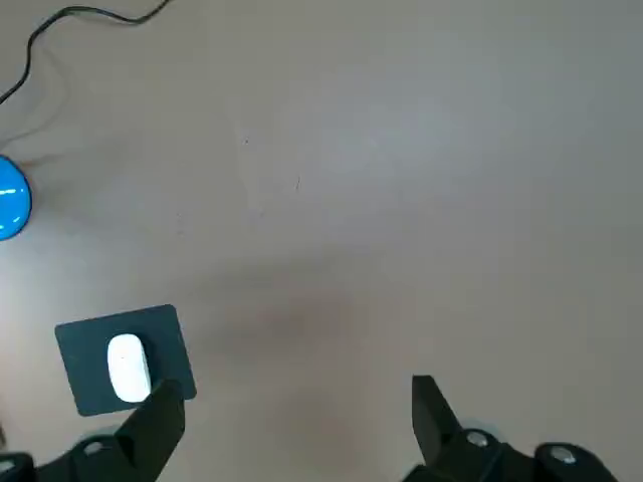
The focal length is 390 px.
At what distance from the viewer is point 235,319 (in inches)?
24.37

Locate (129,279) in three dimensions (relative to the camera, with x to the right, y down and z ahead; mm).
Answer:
(-309, 59, 617)

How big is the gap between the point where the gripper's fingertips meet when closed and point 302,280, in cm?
44.9

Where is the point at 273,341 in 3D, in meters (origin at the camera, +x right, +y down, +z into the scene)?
(-0.078, 0.159, 0.621)

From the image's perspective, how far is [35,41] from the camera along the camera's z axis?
1.875 ft

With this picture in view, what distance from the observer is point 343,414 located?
0.634 m

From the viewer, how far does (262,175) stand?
1.915 ft

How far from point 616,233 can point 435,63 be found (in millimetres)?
367

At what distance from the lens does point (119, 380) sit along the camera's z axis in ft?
2.006

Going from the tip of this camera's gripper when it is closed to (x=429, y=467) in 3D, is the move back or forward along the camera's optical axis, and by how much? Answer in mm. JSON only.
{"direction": "back", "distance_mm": 75}

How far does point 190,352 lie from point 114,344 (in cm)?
11.7

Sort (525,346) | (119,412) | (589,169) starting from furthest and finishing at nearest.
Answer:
(119,412) > (525,346) > (589,169)

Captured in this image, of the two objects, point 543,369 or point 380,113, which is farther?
point 543,369

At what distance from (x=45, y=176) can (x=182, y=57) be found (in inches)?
11.14

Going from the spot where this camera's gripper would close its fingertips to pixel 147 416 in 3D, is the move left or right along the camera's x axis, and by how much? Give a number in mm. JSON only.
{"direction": "left", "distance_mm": 43}

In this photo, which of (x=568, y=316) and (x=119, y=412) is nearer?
(x=568, y=316)

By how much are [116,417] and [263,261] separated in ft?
1.227

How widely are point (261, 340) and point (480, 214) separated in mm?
391

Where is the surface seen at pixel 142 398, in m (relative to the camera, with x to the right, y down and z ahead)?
(-0.289, 0.249, 0.617)

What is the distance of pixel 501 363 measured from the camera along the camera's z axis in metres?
0.609

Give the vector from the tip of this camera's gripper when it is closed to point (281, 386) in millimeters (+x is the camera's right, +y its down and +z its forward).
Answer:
(-58, 179, 476)

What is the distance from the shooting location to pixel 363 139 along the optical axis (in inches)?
22.43

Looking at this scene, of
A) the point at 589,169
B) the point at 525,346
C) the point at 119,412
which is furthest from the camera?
the point at 119,412

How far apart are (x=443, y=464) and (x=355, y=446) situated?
627 mm

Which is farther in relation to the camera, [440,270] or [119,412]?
[119,412]

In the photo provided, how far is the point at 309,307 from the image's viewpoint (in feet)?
2.002

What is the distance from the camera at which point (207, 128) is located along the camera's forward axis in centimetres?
57.8
